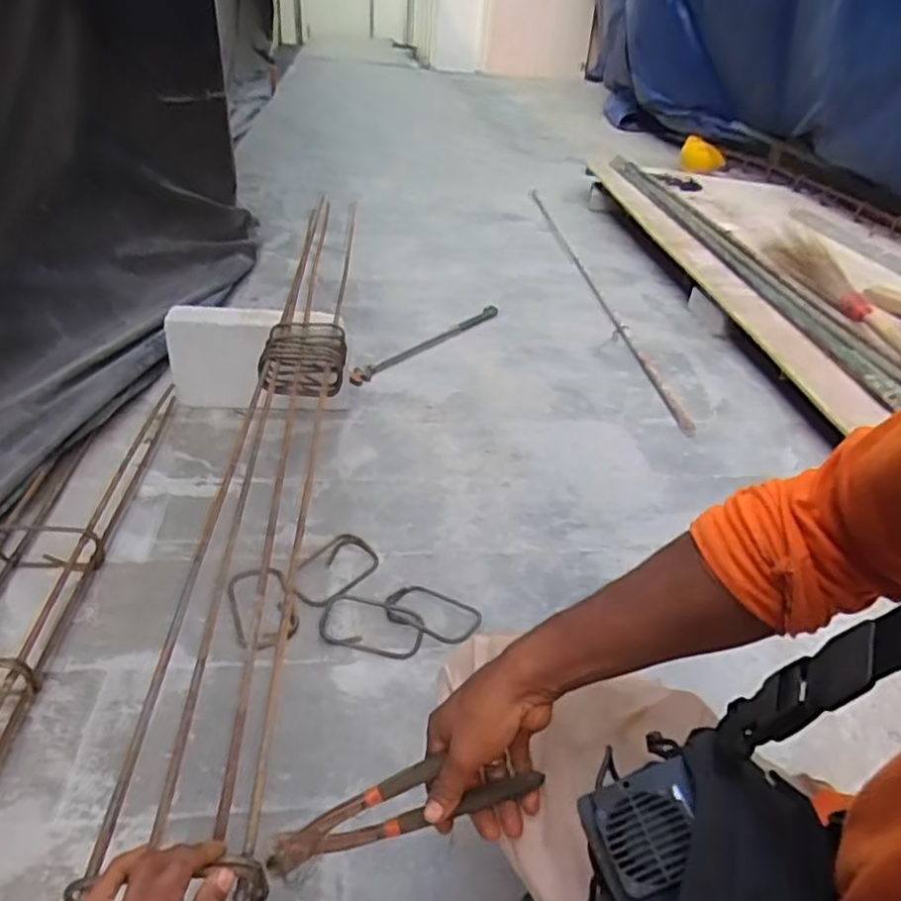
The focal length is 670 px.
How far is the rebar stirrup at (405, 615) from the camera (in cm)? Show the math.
Endpoints: (387, 596), (475, 632)
True span ≈ 14.1 cm
Apparent span = sqrt((475 - 387)^2 + (632 - 596)^2) = 95 px
Depth = focal length * true span / apparent span = 670 * 14.1 / 95 = 99.4 cm
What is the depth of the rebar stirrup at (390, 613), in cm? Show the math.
Endpoints: (318, 623), (424, 623)
True span ≈ 15.5 cm
Apparent span = 424 - 318 = 106 px
Depth = focal length * true span / apparent span = 670 * 15.5 / 106 = 98.0 cm
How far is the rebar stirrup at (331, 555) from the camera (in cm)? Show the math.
Endpoints: (297, 597), (368, 544)
True span ≈ 14.0 cm
Apparent span = sqrt((368 - 297)^2 + (597 - 544)^2) = 89 px
Depth = focal length * true span / apparent span = 670 * 14.0 / 89 = 105.4 cm
